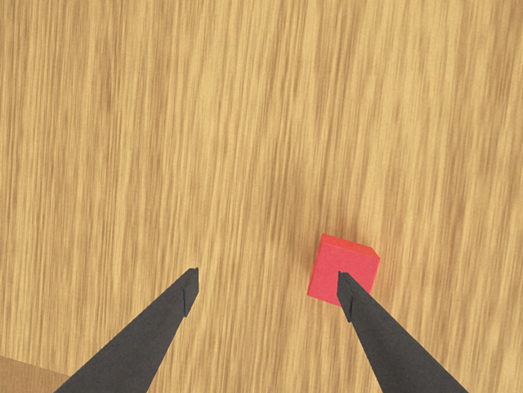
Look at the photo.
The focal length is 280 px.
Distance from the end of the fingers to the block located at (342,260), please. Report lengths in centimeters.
The gap is 7.6 cm.
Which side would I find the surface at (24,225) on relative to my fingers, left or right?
Left, that's it.
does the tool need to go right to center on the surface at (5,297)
no
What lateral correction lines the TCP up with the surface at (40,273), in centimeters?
Should be 24.6 cm to the left.
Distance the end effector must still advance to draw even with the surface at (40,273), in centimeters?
14.7 cm more.
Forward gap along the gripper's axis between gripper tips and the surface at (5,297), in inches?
The surface at (5,297) is 5.9 in ahead.
